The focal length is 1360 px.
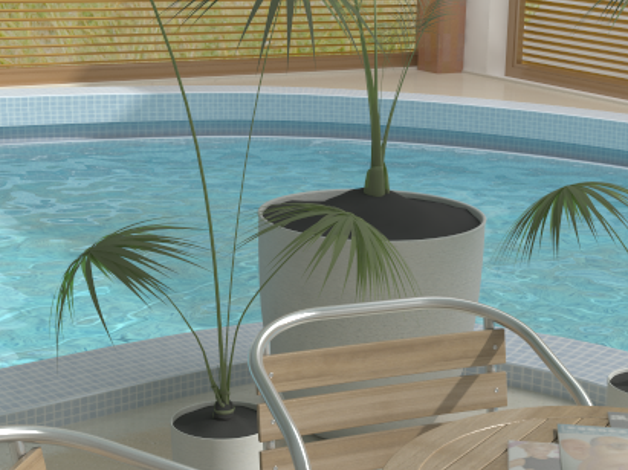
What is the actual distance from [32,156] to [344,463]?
689cm

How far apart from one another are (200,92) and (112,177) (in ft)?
5.21

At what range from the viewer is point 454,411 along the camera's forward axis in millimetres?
2791

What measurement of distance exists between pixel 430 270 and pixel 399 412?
3.23ft

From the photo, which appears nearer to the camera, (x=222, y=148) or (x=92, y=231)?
(x=92, y=231)

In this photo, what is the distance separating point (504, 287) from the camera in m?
6.44

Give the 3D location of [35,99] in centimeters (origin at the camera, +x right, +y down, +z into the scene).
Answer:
(-190, -93, 962)

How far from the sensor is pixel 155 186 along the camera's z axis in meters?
8.43

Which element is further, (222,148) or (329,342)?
(222,148)

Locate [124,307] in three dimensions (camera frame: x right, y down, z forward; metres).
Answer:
(-0.81, 0.31, 6.04)

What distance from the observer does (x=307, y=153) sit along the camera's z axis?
31.6ft

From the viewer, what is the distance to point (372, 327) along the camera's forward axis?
3.70 m

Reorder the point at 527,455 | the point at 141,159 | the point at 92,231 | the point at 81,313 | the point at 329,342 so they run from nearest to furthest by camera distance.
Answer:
1. the point at 527,455
2. the point at 329,342
3. the point at 81,313
4. the point at 92,231
5. the point at 141,159

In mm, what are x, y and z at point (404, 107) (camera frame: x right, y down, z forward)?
(669, -947, 10035)

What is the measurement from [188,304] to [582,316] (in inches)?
69.1

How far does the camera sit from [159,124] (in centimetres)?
1009

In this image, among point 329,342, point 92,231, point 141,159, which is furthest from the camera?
point 141,159

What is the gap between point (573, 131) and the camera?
9566 mm

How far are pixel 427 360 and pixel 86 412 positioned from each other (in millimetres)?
1621

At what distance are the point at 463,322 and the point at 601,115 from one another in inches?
239

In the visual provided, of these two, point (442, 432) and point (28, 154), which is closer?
point (442, 432)

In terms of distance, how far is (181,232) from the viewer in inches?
289

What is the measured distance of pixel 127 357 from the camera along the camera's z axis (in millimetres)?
4398
